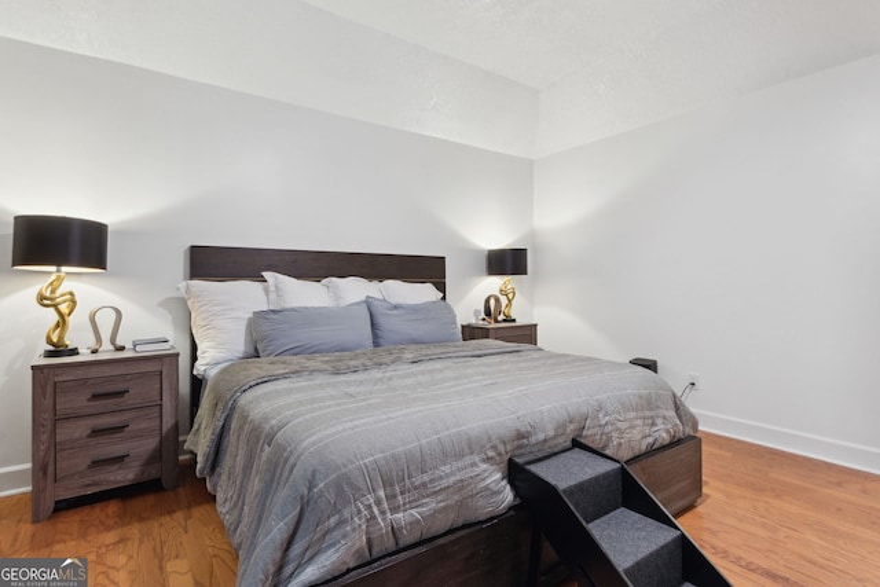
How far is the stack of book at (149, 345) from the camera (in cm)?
227.5
